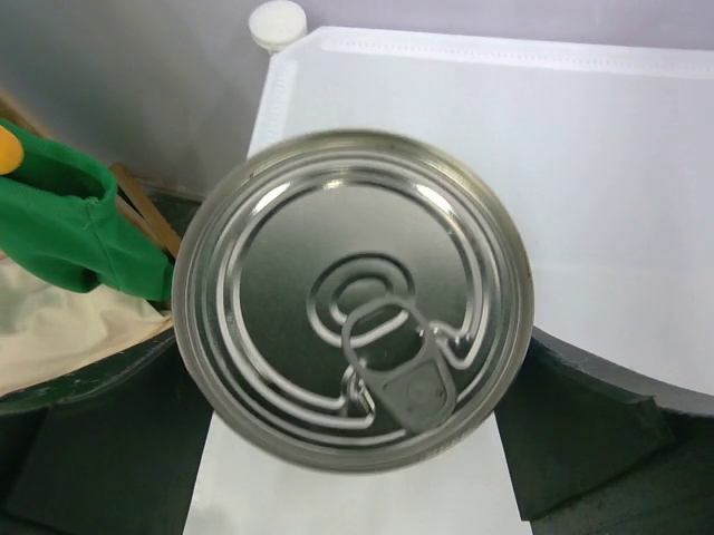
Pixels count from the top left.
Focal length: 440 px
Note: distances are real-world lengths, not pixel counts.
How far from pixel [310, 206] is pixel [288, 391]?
3.9 cm.
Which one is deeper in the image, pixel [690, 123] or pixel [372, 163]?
Pixel [690, 123].
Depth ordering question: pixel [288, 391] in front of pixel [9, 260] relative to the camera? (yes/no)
Yes.
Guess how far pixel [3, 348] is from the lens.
44.0 cm.
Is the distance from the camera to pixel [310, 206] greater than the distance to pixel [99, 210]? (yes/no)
No.
